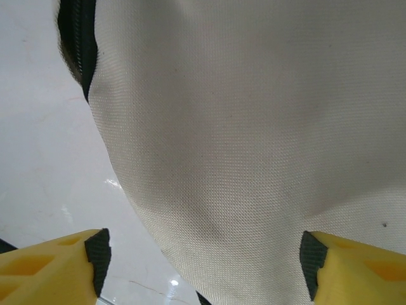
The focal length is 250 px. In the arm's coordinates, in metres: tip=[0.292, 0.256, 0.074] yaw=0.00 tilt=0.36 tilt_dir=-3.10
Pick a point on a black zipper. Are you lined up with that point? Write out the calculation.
Black zipper: at (79, 51)
Where the gripper would land: (213, 225)
Gap right in the picture ~ -0.062 m
Gap up in the picture ~ 0.063 m
Picture right, in the arm's axes = (cos(yaw), sin(yaw)) = (cos(0.00), sin(0.00)) = (1.000, 0.000)
Picture up, in the arm's axes = (-sin(yaw), cos(yaw)) = (0.000, 1.000)
Move = gap right * picture right + gap up * picture up = -0.062 * (1.000, 0.000) + 0.063 * (0.000, 1.000) = (-0.062, 0.063) m
Goal = tip + move = (0.292, 0.256) + (-0.062, 0.063) = (0.230, 0.319) m
Distance to move = sqrt((-0.062)**2 + 0.063**2) = 0.088 m
Lined up (within 0.02 m)? 0.088 >= 0.02, so no
